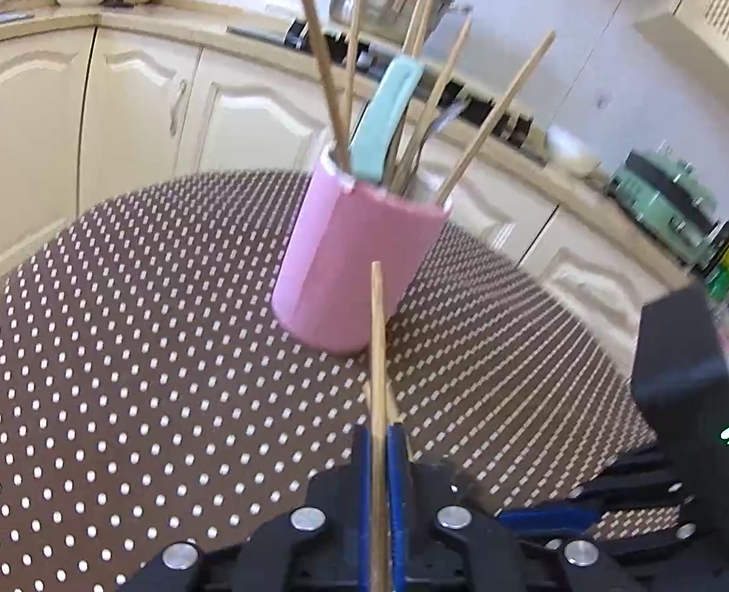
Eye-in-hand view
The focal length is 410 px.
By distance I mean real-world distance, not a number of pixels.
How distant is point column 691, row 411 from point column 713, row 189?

148.0 cm

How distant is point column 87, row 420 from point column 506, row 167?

72.6 cm

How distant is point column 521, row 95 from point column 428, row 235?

113.8 cm

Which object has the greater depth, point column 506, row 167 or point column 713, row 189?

Point column 713, row 189

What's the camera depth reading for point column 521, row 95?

108.8 cm

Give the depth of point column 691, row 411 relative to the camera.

7.9 cm

